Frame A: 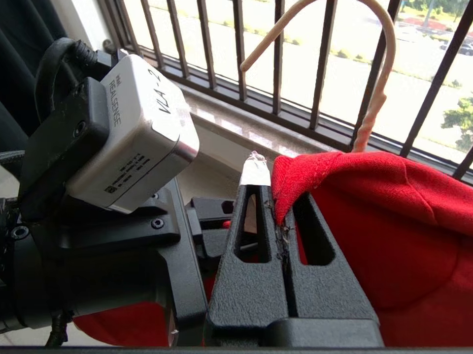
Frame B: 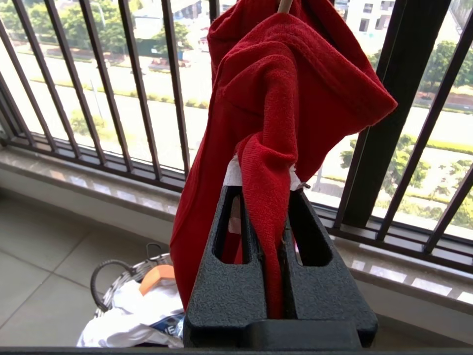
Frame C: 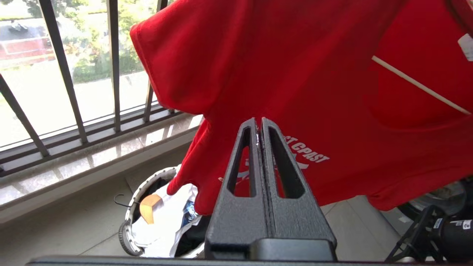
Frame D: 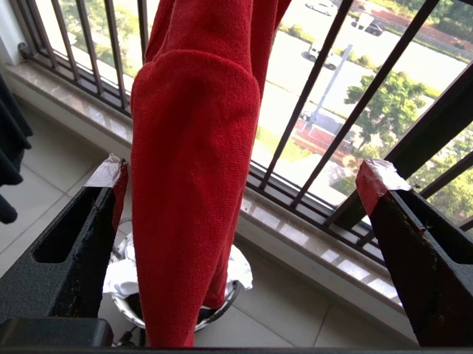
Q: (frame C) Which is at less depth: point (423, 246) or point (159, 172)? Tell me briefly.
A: Closer: point (423, 246)
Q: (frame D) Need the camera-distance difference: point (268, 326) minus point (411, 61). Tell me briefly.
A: Roughly 483 mm.
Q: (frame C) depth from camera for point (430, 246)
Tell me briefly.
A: I'd say 583 mm.
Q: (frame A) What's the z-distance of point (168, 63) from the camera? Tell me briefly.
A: It's about 1229 mm away.
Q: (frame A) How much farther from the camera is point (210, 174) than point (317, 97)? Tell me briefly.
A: Just about 437 mm.
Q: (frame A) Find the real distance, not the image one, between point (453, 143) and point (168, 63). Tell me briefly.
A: I get 987 mm.
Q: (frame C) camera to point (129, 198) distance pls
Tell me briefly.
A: Somewhere near 1144 mm.
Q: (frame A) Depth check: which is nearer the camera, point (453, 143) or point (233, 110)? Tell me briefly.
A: Point (453, 143) is closest.
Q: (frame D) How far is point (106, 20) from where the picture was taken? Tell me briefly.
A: Looks like 1101 mm.
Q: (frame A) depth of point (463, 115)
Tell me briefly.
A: Close to 704 mm.
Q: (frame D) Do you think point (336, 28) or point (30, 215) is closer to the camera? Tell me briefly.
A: Point (336, 28) is closer.
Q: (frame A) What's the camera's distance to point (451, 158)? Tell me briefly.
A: Depth: 783 mm.
